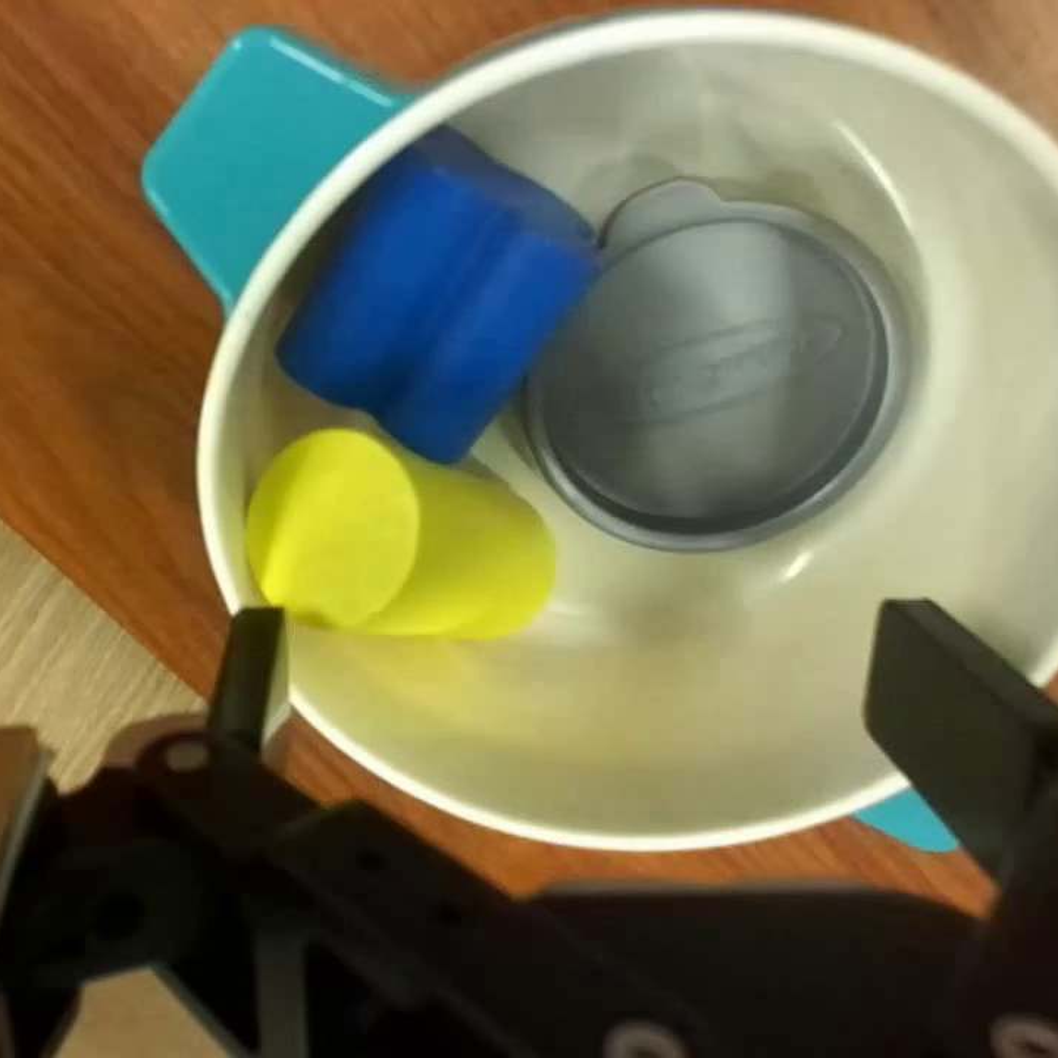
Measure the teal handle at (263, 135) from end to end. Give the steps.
Physical size ≈ 3.0 cm
Opposite edges: (176, 237), (331, 57)
Size in pixels = √((331 - 176)² + (237 - 57)²) = 238 px
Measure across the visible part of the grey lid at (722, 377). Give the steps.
Physical size ≈ 6.4 cm
Opposite edges: (639, 543), (805, 215)
Size in pixels = √((805 - 639)² + (543 - 215)²) = 368 px
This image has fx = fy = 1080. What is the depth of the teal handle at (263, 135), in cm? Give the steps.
Depth = focal length × physical size / size in pixels = 1080 × 3.0 / 238 = 13.6 cm
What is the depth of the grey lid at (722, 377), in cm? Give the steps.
Depth = focal length × physical size / size in pixels = 1080 × 6.4 / 368 = 18.8 cm
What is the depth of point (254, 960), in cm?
9.8
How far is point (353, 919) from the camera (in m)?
0.08
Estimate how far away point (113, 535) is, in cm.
23.3
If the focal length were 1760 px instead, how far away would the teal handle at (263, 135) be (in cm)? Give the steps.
Depth = focal length × physical size / size in pixels = 1760 × 3.0 / 238 = 22.2 cm
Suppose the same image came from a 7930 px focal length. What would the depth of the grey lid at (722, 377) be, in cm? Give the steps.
Depth = focal length × physical size / size in pixels = 7930 × 6.4 / 368 = 137.9 cm
